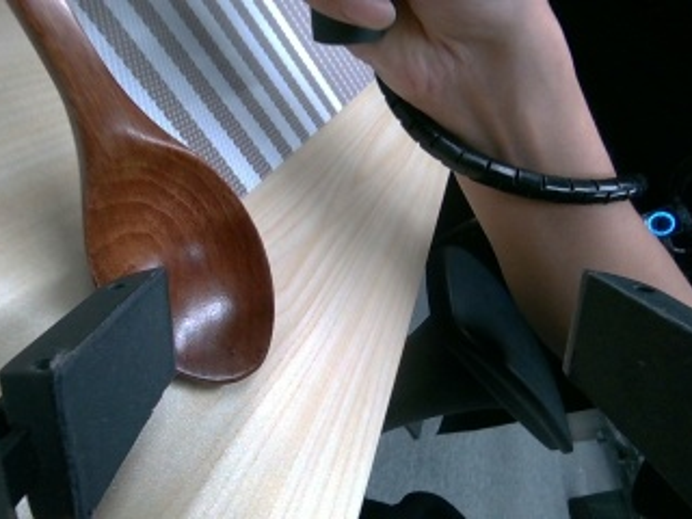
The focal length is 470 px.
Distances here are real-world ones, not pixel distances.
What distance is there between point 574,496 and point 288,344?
2.354 m

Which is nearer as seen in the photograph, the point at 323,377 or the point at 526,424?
the point at 323,377

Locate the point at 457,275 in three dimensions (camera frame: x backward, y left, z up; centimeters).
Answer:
(-35.4, -8.3, -1.2)

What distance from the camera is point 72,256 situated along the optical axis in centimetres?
10.7

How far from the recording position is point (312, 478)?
0.460 feet

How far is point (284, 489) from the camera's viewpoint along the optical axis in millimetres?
130

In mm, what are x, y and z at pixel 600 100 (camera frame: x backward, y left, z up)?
(-1097, -584, 366)

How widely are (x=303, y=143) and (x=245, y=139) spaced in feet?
0.133

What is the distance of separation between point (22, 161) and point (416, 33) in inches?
4.99

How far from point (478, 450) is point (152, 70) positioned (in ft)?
5.167

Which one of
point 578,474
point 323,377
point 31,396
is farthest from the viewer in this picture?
point 578,474

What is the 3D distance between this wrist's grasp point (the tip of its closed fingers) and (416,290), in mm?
141

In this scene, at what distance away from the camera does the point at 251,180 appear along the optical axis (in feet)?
0.575

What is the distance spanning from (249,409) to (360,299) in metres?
0.082

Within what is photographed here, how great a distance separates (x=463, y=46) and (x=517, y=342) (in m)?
0.286

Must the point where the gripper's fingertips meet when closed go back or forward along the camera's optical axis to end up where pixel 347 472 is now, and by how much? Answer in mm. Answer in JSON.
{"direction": "forward", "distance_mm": 39}

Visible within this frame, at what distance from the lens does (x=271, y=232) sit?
0.172 meters

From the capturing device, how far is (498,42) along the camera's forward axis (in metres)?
0.161

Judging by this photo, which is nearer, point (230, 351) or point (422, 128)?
point (230, 351)

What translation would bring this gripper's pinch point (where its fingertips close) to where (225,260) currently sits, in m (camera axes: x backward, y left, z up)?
(-0.001, 0.035, 0.007)

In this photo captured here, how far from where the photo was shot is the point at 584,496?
2083mm

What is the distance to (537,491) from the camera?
5.695ft

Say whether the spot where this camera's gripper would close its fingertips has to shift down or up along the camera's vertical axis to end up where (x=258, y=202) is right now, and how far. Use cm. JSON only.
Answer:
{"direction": "up", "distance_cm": 2.9}

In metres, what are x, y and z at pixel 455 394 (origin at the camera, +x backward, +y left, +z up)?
(-0.402, -0.092, -0.115)

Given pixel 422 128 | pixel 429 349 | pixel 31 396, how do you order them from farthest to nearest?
pixel 429 349 > pixel 422 128 > pixel 31 396

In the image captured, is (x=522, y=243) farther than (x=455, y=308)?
No

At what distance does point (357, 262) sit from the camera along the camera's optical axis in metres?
0.214
